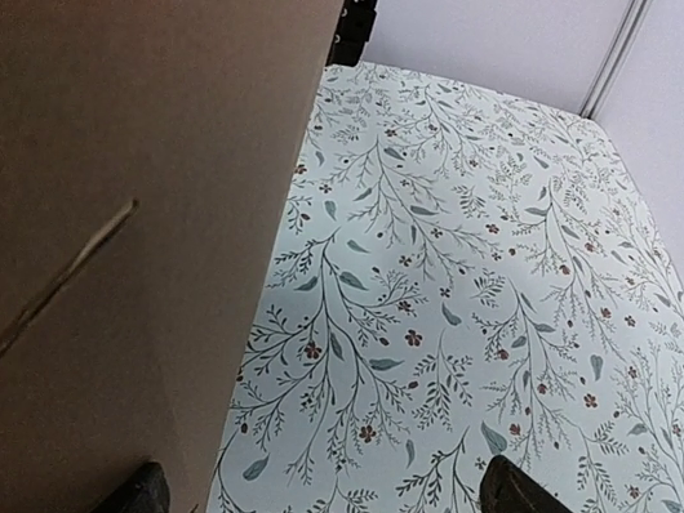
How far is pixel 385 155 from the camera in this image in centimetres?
58.0

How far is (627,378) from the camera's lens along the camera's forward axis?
40.6cm

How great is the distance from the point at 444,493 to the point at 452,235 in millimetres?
288

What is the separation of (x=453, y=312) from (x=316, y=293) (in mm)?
139

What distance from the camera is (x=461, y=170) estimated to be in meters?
0.59

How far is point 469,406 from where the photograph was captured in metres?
0.37

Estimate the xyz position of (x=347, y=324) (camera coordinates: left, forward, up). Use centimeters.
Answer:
(-0.6, 40.6, -6.3)

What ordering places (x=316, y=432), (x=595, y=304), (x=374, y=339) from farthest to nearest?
(x=595, y=304) > (x=374, y=339) > (x=316, y=432)

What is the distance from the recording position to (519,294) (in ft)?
1.51

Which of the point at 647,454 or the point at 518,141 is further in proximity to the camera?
the point at 518,141

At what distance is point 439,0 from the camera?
701 millimetres

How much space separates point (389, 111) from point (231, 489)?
56.4 centimetres

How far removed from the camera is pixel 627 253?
1.768 feet

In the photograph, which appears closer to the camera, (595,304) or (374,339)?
(374,339)

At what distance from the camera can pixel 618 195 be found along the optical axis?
0.63m

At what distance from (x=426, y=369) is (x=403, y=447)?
7.9 centimetres

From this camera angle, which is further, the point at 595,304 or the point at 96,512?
the point at 595,304

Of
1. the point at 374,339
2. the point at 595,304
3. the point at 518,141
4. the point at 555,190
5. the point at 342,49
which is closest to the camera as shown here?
the point at 342,49

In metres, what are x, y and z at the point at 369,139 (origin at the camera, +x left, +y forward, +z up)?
(-0.039, 0.600, 0.163)

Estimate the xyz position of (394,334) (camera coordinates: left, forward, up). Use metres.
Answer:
(-0.049, 0.406, -0.073)

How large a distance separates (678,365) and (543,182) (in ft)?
1.06

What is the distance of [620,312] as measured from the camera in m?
0.47

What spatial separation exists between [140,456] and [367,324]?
12.90 inches
